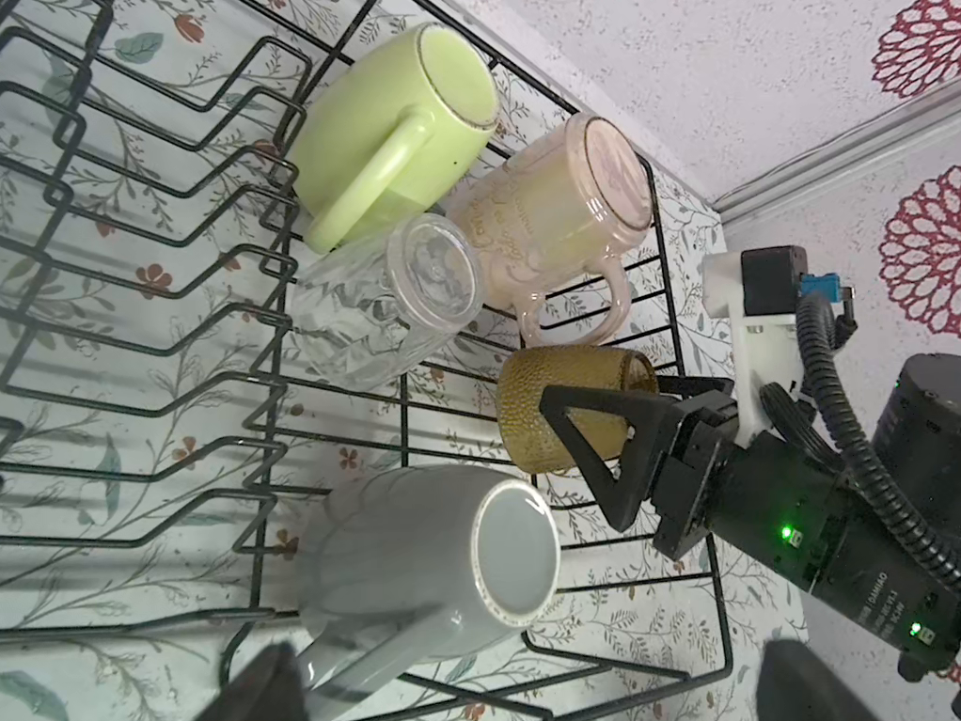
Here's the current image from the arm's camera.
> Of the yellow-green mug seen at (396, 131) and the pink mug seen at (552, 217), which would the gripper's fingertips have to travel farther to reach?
pink mug
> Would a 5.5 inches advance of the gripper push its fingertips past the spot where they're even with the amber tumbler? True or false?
False.
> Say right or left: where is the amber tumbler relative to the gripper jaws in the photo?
right
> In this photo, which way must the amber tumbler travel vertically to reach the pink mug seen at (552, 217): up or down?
up
